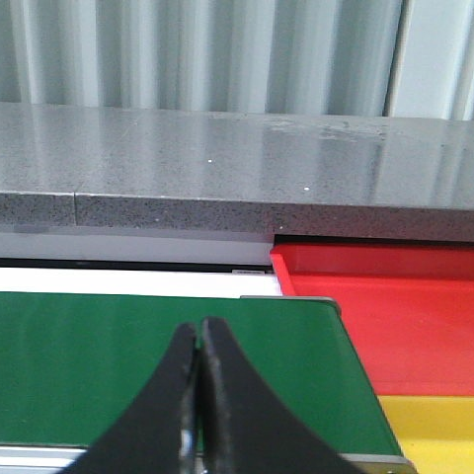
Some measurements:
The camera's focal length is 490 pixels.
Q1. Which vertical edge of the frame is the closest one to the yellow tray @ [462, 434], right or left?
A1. right

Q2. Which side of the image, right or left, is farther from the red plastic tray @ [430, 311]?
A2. left

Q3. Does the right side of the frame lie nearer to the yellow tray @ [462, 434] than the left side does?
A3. yes

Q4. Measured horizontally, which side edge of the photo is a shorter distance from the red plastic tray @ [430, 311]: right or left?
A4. right

